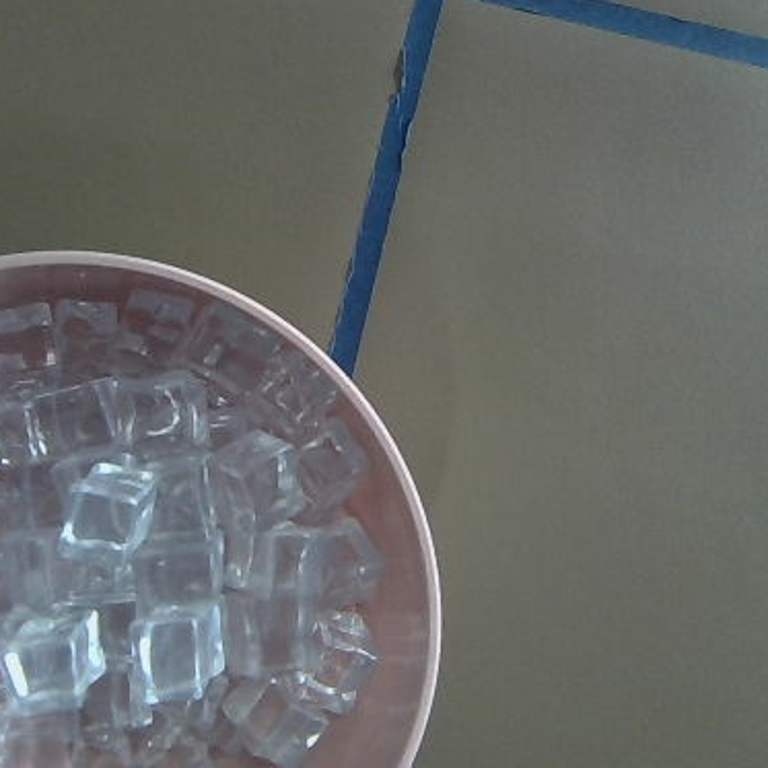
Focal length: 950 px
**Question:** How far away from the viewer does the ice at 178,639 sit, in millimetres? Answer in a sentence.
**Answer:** Looking through the camera, the ice at 178,639 is about 301 mm away.

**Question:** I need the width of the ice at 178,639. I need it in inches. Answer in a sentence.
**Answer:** The physical width of the ice at 178,639 comes out to 1.1 in.

